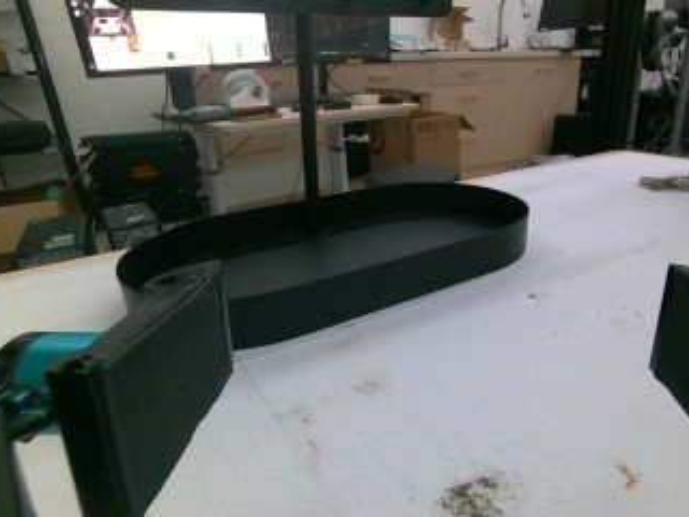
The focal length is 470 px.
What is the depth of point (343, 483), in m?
0.164
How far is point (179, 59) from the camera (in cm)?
150.5
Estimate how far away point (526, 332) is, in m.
0.251
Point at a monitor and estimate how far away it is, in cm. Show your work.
Location: (132, 39)
Opposite edges: (78, 38), (268, 38)
Size in pixels = 268 − 78 = 190 px
Physical size ≈ 58.2 cm
Distance = focal length × physical size ÷ size in pixels = 470 × 58.2 ÷ 190 = 144.0 cm
